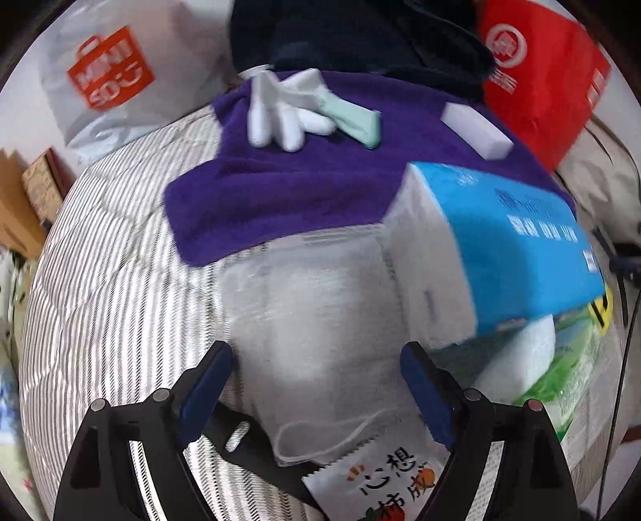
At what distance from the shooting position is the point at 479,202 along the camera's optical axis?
0.089 meters

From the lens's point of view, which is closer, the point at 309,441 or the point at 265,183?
the point at 309,441

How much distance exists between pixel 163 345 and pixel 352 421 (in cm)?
10.7

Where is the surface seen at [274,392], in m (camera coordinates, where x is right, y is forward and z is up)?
(-0.020, 0.108, -0.054)

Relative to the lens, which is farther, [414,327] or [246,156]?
[246,156]

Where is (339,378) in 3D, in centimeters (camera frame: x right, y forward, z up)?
(1.1, 11.2, -4.8)

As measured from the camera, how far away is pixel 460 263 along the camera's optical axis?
0.258ft

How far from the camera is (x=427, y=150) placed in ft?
0.643

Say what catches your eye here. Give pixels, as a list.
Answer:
- plain white wall (21, 110)

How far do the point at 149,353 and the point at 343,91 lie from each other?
0.306 metres

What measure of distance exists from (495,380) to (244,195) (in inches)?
5.88

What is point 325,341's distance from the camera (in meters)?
0.120

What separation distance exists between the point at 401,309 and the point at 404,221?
1.90 inches

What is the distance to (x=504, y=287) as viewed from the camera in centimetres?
7.3

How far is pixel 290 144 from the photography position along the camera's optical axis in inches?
6.67

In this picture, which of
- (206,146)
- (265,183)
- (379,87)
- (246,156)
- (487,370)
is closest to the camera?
(487,370)

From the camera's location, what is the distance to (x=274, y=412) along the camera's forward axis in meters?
0.103

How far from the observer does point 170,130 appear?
0.215m
